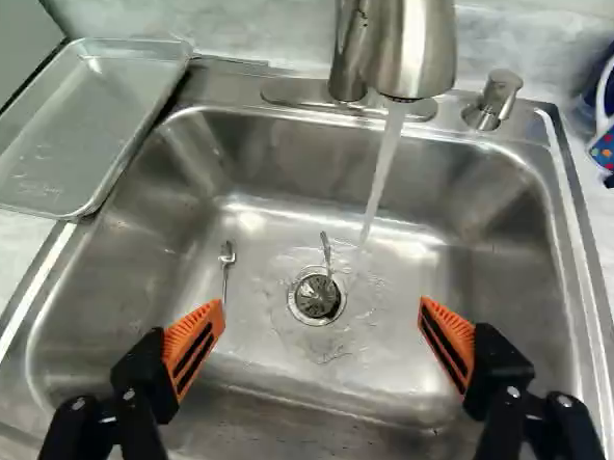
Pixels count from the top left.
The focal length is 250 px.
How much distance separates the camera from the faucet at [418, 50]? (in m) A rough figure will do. 0.12
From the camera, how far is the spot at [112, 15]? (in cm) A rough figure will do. 42
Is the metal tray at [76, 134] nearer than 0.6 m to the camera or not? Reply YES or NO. YES
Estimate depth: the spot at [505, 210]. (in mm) 334
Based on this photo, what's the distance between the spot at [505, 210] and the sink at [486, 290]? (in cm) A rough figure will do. 12
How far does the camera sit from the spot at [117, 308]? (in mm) 336
